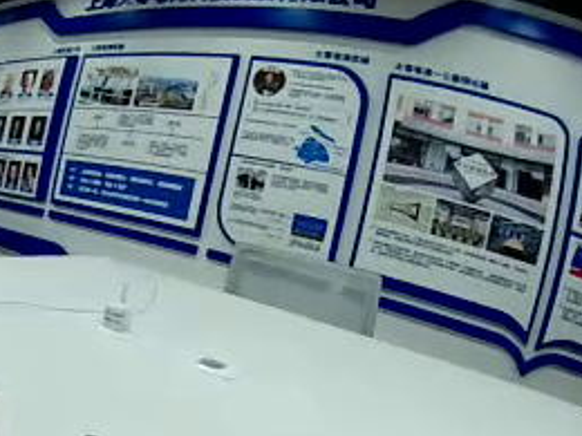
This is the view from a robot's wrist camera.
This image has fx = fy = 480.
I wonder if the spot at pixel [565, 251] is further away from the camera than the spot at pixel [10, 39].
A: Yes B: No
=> B
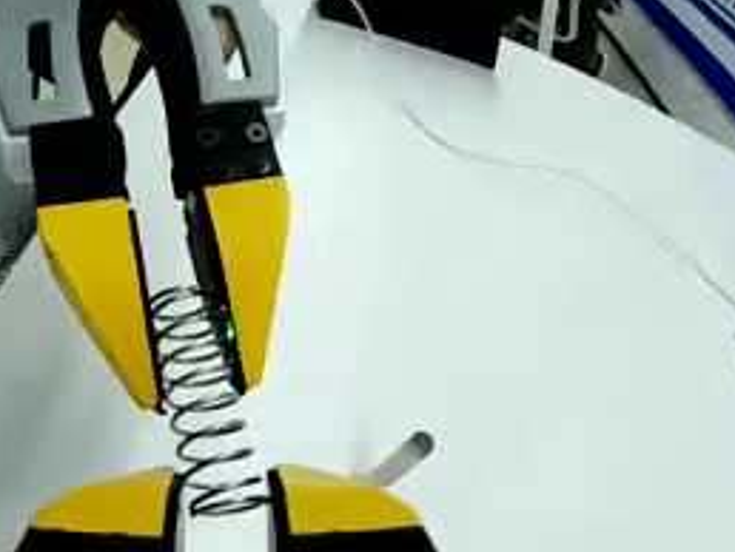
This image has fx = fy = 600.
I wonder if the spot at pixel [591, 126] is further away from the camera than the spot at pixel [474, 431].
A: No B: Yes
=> B
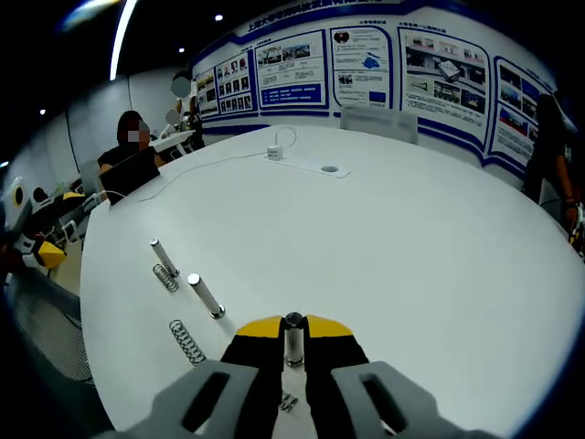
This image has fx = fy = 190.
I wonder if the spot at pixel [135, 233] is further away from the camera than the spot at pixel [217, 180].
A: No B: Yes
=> A
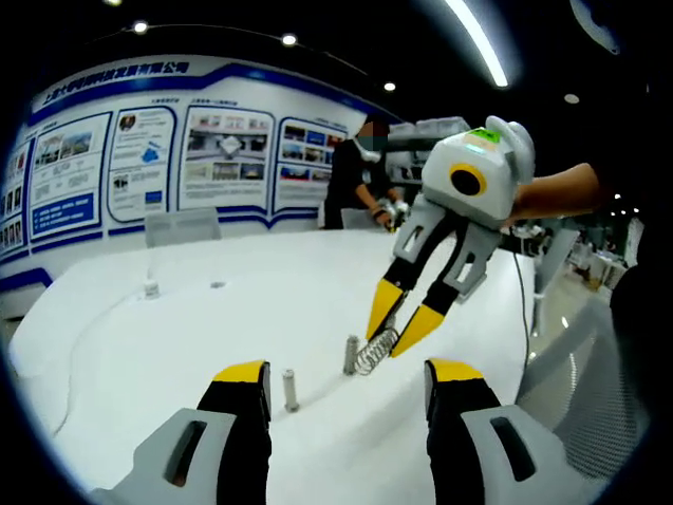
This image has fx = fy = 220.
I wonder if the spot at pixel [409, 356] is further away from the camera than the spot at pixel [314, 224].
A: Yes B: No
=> B
